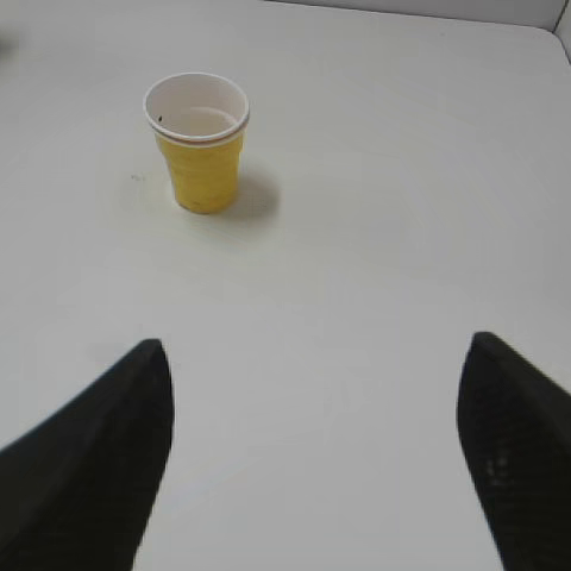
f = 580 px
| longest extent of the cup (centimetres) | 10 |
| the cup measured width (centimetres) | 6 |
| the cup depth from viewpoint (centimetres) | 38 |
